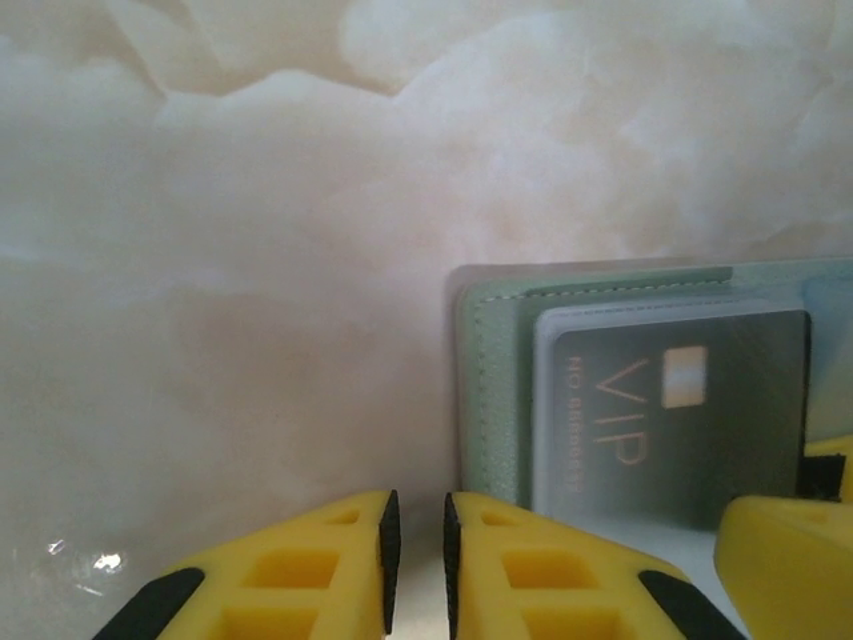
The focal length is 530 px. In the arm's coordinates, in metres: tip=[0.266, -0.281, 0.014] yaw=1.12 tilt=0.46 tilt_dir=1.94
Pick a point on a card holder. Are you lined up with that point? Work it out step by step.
Card holder: pixel (499, 310)
Going straight down, the gripper lands at: (418, 511)
Error right in the image ~ 0.014 m
Error up in the image ~ 0.037 m
Image right, in the arm's axes = (cos(yaw), sin(yaw)) = (cos(1.12), sin(1.12)) = (0.436, 0.900)
Image up, in the arm's axes = (-sin(yaw), cos(yaw)) = (-0.900, 0.436)
Move = error right * image right + error up * image up = 0.014 * (0.436, 0.900) + 0.037 * (-0.900, 0.436) = (-0.027, 0.029) m
Target = tip + move = (0.266, -0.281) + (-0.027, 0.029) = (0.239, -0.252) m
Length of the move = sqrt((-0.027)**2 + 0.029**2) = 0.040 m
Lined up (within 0.02 m)? 0.040 >= 0.02, so no
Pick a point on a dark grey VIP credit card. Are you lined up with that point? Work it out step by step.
Dark grey VIP credit card: pixel (676, 416)
Going straight down, the gripper lands at: (418, 511)
Error right in the image ~ 0.046 m
Error up in the image ~ 0.017 m
Image right, in the arm's axes = (cos(yaw), sin(yaw)) = (cos(1.12), sin(1.12)) = (0.436, 0.900)
Image up, in the arm's axes = (-sin(yaw), cos(yaw)) = (-0.900, 0.436)
Move = error right * image right + error up * image up = 0.046 * (0.436, 0.900) + 0.017 * (-0.900, 0.436) = (0.005, 0.049) m
Target = tip + move = (0.266, -0.281) + (0.005, 0.049) = (0.271, -0.232) m
Length of the move = sqrt(0.005**2 + 0.049**2) = 0.049 m
Lined up (within 0.02 m)? 0.049 >= 0.02, so no
